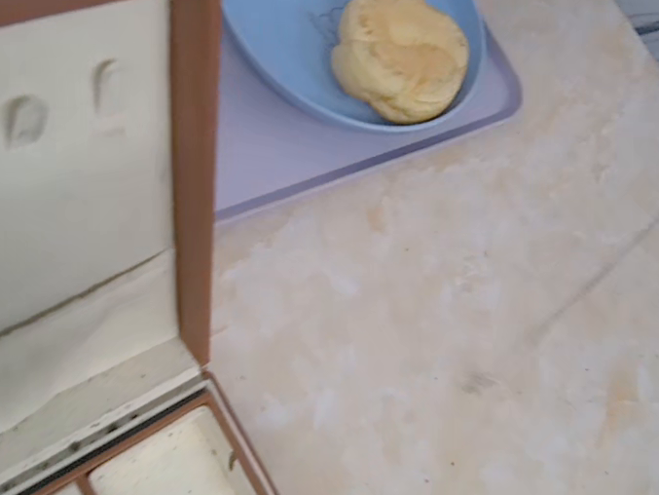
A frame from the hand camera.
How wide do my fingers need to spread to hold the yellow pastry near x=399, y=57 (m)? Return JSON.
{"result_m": 0.089}
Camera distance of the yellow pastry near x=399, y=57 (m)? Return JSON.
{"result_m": 0.422}
